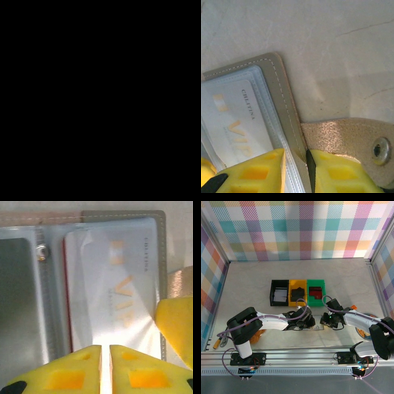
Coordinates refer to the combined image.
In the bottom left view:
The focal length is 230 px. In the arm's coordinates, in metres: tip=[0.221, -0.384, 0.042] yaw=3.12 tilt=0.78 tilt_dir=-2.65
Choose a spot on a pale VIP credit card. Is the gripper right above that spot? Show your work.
Pale VIP credit card: at (113, 288)
Going straight down, the gripper lands at: (78, 342)
Error right in the image ≈ 0.021 m
Error up in the image ≈ 0.024 m
Image right, in the arm's axes = (cos(yaw), sin(yaw)) = (cos(3.12), sin(3.12)) = (-1.000, 0.022)
Image up, in the arm's axes = (-sin(yaw), cos(yaw)) = (-0.022, -1.000)
Move = error right × image right + error up × image up = 0.021 × (-1.000, 0.022) + 0.024 × (-0.022, -1.000) = (-0.022, -0.024) m
New position = tip + move = (0.221, -0.384) + (-0.022, -0.024) = (0.199, -0.408) m
Length of the move = √((-0.022)² + (-0.024)²) = 0.033 m
Lined up (within 0.02 m)? 0.033 ≥ 0.02, so no
